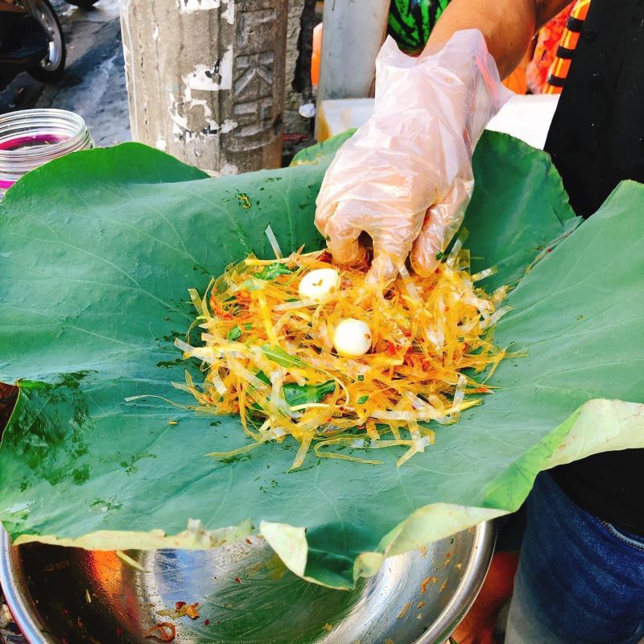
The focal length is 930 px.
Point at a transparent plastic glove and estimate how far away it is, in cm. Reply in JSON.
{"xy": [412, 157], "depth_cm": 61.5}
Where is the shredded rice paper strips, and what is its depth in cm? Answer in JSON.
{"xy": [329, 385], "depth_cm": 58.2}
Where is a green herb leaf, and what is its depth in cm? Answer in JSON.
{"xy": [301, 391], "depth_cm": 57.6}
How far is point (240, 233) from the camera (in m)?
0.680
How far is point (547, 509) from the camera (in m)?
0.688
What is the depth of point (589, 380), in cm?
52.7
